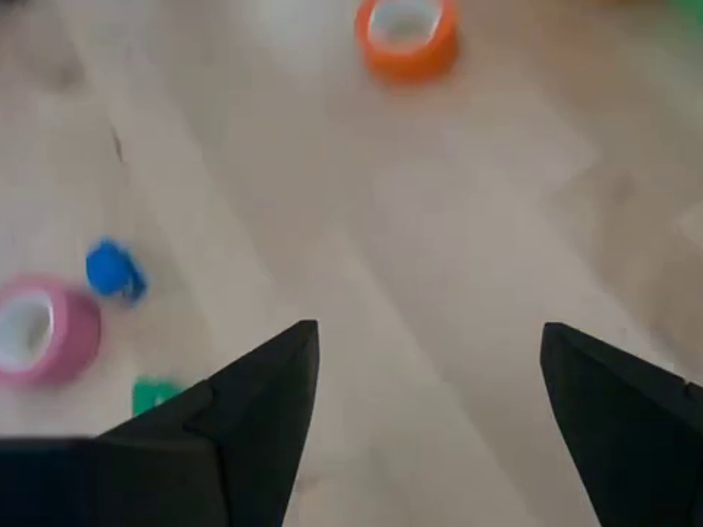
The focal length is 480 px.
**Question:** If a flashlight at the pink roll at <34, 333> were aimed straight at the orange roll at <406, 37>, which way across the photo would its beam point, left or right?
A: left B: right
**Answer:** B

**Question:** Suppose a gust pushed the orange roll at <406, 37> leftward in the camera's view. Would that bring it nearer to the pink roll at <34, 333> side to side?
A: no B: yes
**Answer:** B

